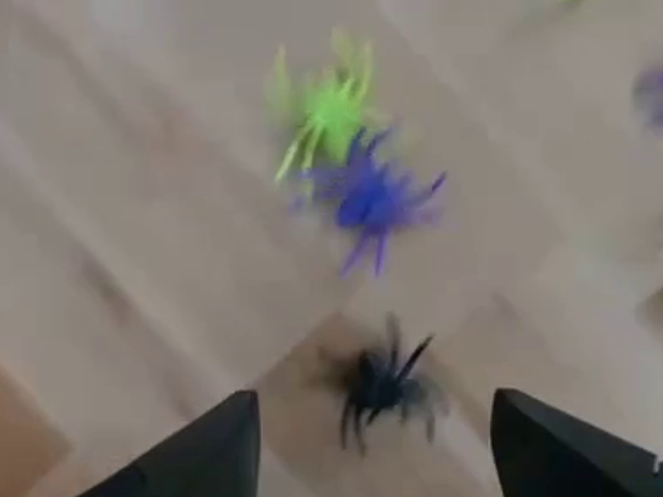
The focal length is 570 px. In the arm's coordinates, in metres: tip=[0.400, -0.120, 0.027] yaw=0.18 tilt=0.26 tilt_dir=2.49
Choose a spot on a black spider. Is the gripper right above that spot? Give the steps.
Black spider: at (379, 383)
Going straight down, the gripper lands at: (396, 368)
Error right in the picture ≈ -0.005 m
Error up in the picture ≈ -0.003 m
Picture right, in the arm's axes = (cos(yaw), sin(yaw)) = (cos(0.18), sin(0.18)) = (0.984, 0.179)
Picture up, in the arm's axes = (-sin(yaw), cos(yaw)) = (-0.179, 0.984)
Move = error right × picture right + error up × picture up = -0.005 × (0.984, 0.179) + (-0.003) × (-0.179, 0.984) = (-0.004, -0.004) m
New position = tip + move = (0.400, -0.120) + (-0.004, -0.004) = (0.396, -0.124) m
Length of the move = √((-0.004)² + (-0.004)²) = 0.006 m
Lined up (within 0.02 m)? 0.006 < 0.02, so yes
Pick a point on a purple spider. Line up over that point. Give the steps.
Purple spider: at (372, 194)
Going straight down, the gripper lands at: (396, 368)
Error right in the picture ≈ -0.006 m
Error up in the picture ≈ 0.043 m
Picture right, in the arm's axes = (cos(yaw), sin(yaw)) = (cos(0.18), sin(0.18)) = (0.984, 0.179)
Picture up, in the arm's axes = (-sin(yaw), cos(yaw)) = (-0.179, 0.984)
Move = error right × picture right + error up × picture up = -0.006 × (0.984, 0.179) + 0.043 × (-0.179, 0.984) = (-0.014, 0.041) m
New position = tip + move = (0.400, -0.120) + (-0.014, 0.041) = (0.386, -0.079) m
Length of the move = √((-0.014)² + 0.041²) = 0.043 m
Lined up before the move (within 0.02 m)? 0.043 ≥ 0.02, so no
